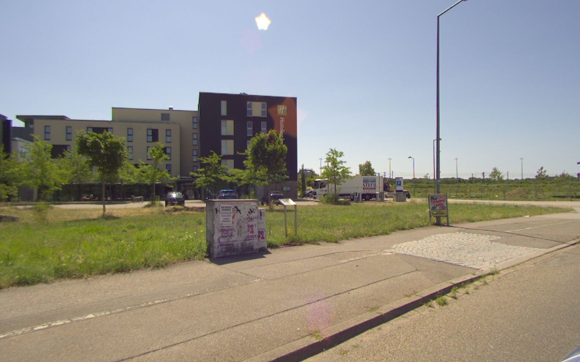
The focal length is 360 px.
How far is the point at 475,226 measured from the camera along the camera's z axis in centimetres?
1357

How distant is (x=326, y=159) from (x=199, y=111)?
25.3 metres

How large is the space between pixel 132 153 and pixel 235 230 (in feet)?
170

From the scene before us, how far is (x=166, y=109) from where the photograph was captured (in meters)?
66.1

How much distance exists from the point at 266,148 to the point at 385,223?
14996mm

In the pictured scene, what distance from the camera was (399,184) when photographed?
4671 cm

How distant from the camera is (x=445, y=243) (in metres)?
9.62

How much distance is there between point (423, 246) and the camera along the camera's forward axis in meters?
9.00

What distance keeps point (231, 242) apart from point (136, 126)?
60.9 metres

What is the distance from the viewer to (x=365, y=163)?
56804mm

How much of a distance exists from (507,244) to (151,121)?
2497 inches

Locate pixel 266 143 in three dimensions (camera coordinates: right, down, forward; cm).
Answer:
(-189, -276, 2815)

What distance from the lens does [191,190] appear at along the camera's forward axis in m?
61.1

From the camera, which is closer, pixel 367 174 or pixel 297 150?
pixel 367 174

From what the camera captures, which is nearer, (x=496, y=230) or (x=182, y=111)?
(x=496, y=230)

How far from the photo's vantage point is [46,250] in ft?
25.0

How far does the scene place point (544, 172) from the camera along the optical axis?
241 feet

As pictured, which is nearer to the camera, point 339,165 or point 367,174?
point 339,165

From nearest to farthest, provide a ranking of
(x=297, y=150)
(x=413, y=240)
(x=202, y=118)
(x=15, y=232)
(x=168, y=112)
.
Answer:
(x=413, y=240) < (x=15, y=232) < (x=202, y=118) < (x=297, y=150) < (x=168, y=112)

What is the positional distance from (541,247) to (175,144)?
60797mm

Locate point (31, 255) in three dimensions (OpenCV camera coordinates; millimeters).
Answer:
(-5129, 1432, 6965)

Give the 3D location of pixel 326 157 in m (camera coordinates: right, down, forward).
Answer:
(4.00, -2.58, 40.77)

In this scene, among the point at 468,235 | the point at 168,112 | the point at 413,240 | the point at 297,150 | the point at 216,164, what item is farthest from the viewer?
the point at 168,112
